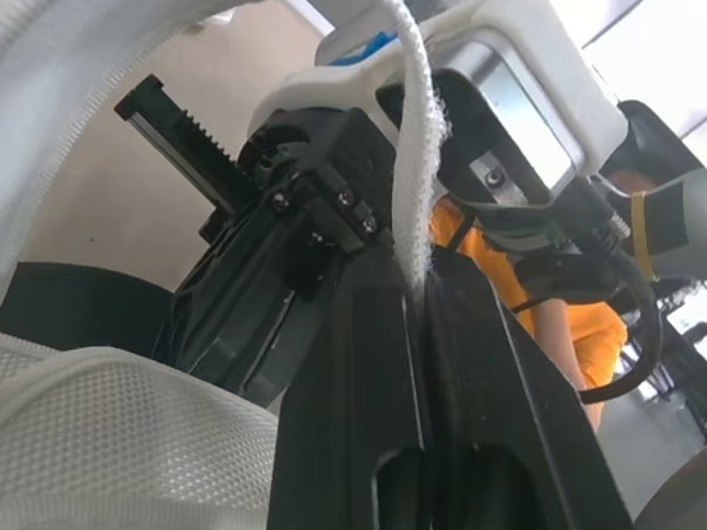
Q: Ranking pixel 90,379 and pixel 344,174 by distance from the camera, which comes out farther?
[A] pixel 90,379
[B] pixel 344,174
A: [B]
Q: Pixel 161,85 farther than pixel 121,364 by?
[A] 6.2cm
[B] 3.3cm
A: [A]
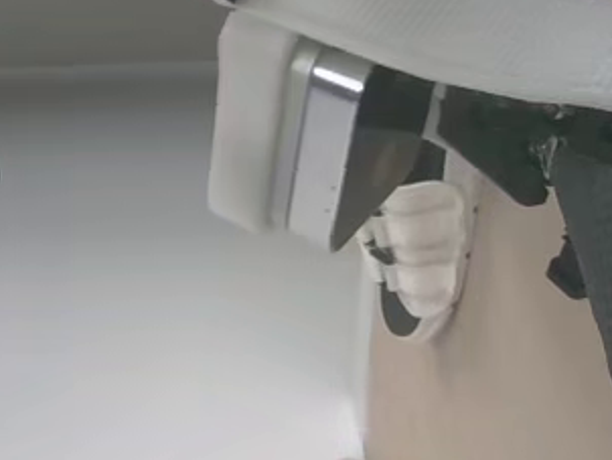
Q: Ranking pixel 260,205 and pixel 483,146 by distance from the camera, which comes out farther?
[A] pixel 260,205
[B] pixel 483,146
A: [B]
